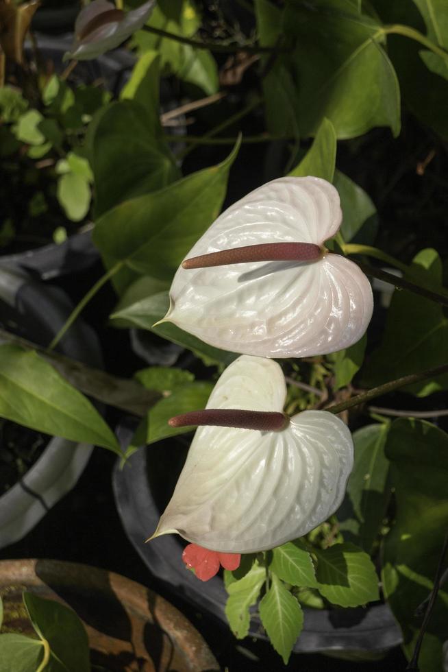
[request] Checking: how far is the white anthurium flower seen at 275,282 from the black plastic pot seen at 214,591? Measure in centimeters.
[reply] 23.8 centimetres.
[request] Edge to edge, how wide is the white anthurium flower seen at 275,282? Measure in centimeters.
[reply] 9.9 centimetres.
[request] Which is nearest the camera out of the white anthurium flower seen at 275,282 and the black plastic pot seen at 214,591?
[reply] The white anthurium flower.
[request] How far back from the lens is the green stem seen at 211,44? Measure in centimeters.
[reply] 68.8 centimetres.
